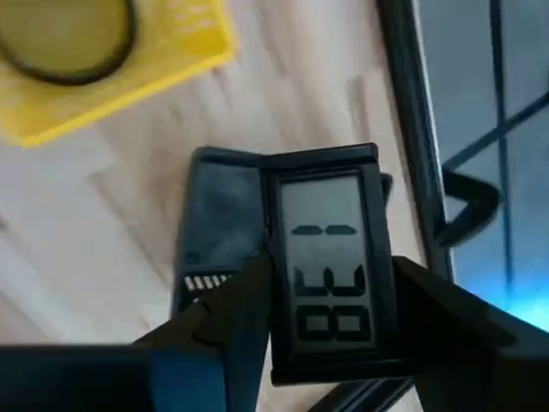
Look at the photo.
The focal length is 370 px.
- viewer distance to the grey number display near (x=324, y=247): 9.7 centimetres
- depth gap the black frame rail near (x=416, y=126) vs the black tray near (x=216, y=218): 10.7 centimetres
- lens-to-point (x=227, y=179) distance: 22.8 centimetres
